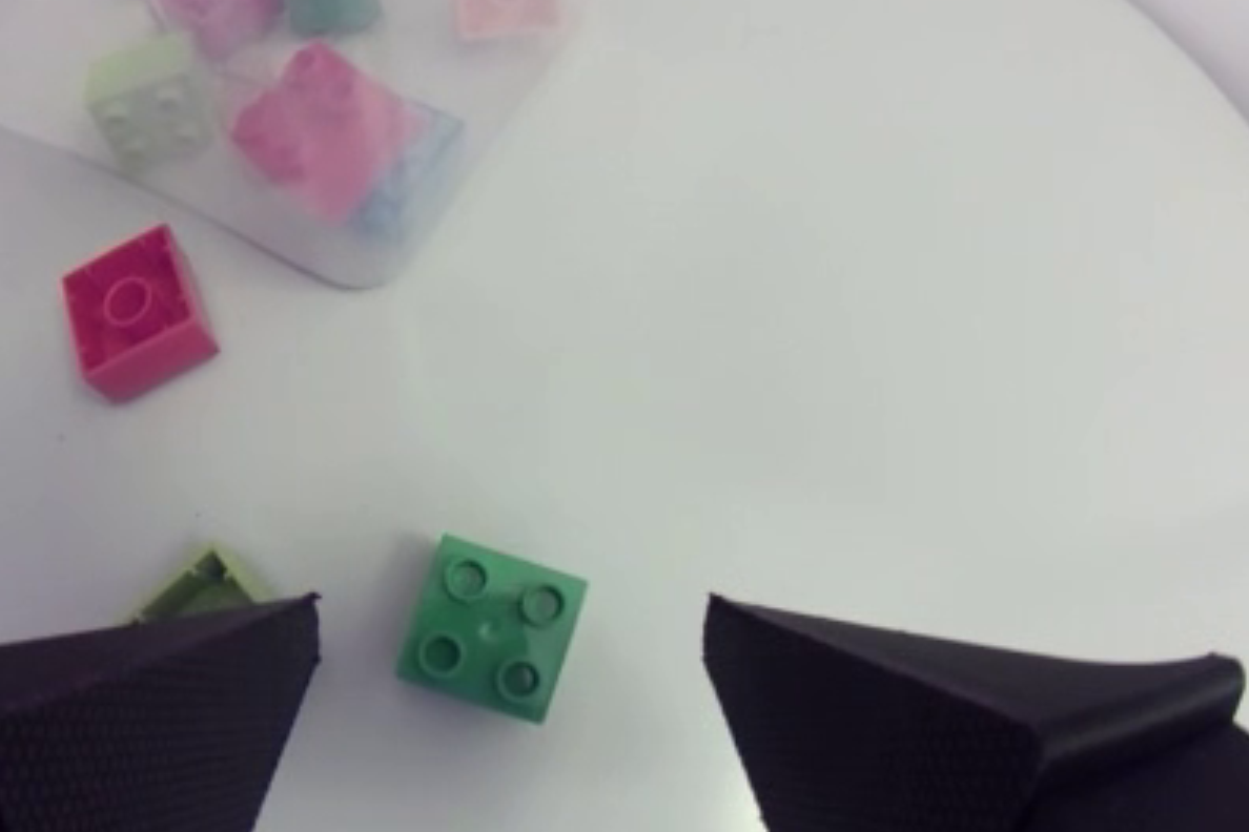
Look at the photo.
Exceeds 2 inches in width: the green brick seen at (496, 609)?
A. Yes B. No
B. No
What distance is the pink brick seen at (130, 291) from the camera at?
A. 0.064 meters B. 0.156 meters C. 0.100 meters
B. 0.156 meters
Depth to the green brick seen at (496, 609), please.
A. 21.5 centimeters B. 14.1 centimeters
B. 14.1 centimeters
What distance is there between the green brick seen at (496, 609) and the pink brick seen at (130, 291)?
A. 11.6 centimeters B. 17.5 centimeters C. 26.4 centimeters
A. 11.6 centimeters
